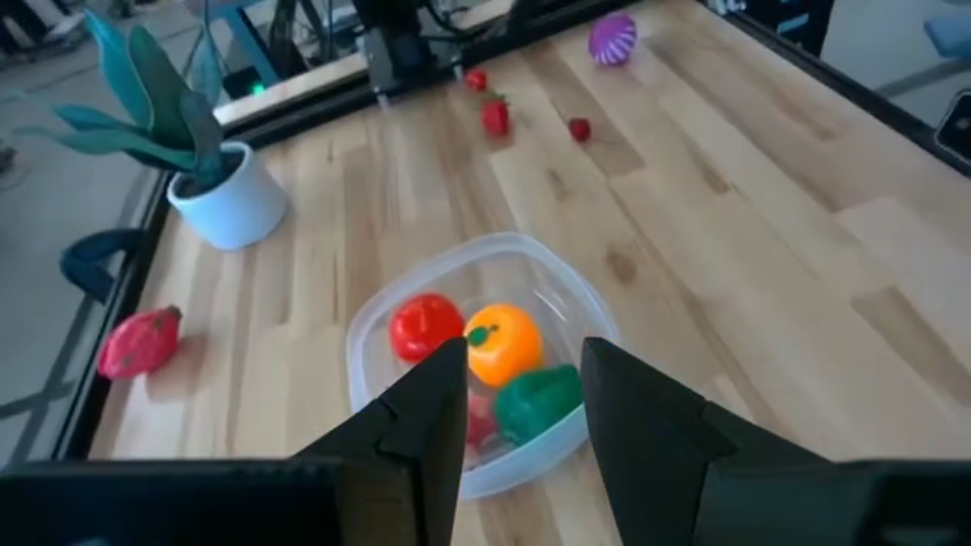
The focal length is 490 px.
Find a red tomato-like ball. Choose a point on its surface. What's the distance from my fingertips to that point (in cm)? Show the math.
Where the fingertips would meet: at (535, 364), depth ≈ 11.0 cm
Red tomato-like ball: at (427, 319), depth ≈ 34.1 cm
Forward = object depth − fingertip depth = 34.1 − 11.0 = 23.1 cm
Right of the fingertips ≈ -5.3 cm
Down from the fingertips ≈ 0.9 cm
Straight-line distance = √(forward² + right² + down²) = √(23.1² + (-5.3)² + 0.9²) = 23.7 cm
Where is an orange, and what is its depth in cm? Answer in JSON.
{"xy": [504, 335], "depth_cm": 30.8}
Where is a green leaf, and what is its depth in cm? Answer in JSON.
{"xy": [163, 84], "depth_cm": 40.4}
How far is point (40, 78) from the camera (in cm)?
444.1
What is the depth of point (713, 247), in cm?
37.1
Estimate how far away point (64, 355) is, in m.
2.004
